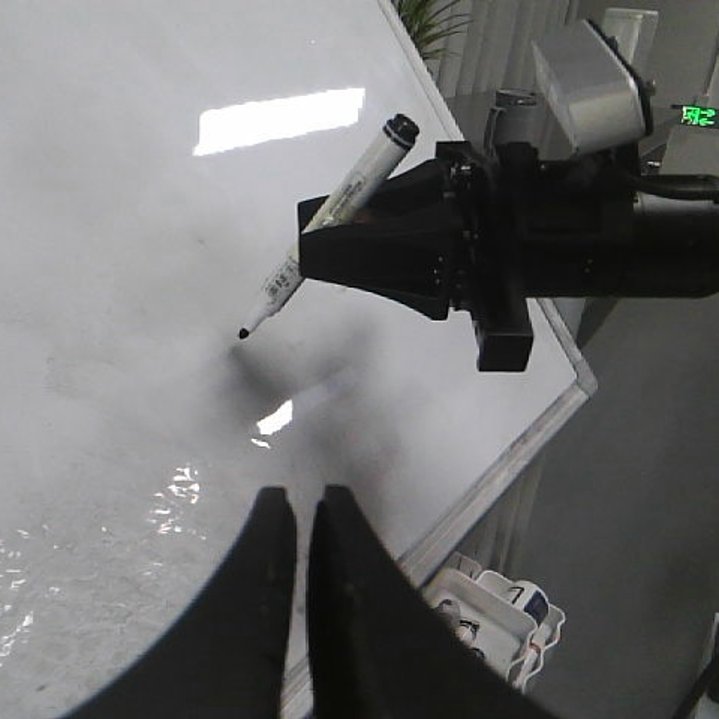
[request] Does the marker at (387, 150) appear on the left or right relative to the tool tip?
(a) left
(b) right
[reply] b
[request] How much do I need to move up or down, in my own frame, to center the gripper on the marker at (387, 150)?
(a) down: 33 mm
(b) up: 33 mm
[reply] b
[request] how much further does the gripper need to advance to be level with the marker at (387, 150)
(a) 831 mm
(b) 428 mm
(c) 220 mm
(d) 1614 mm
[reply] c
